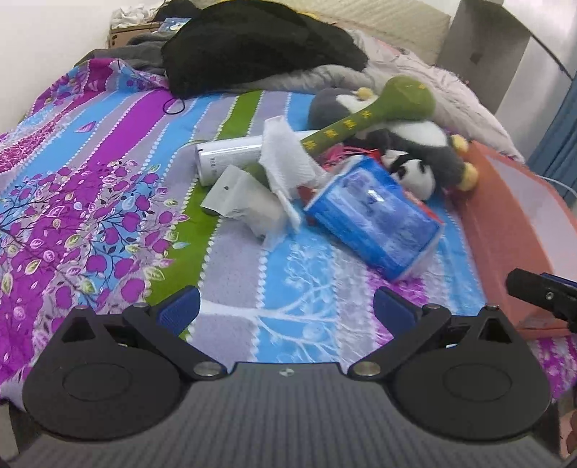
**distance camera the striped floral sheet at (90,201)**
28.0 cm from the camera.

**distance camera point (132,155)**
35.0 cm from the camera.

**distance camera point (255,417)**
4.4 cm from the camera.

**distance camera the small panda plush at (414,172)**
30.7 cm from the camera.

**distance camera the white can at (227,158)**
33.0 cm from the camera.

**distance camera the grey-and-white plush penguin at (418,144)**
38.5 cm from the camera.

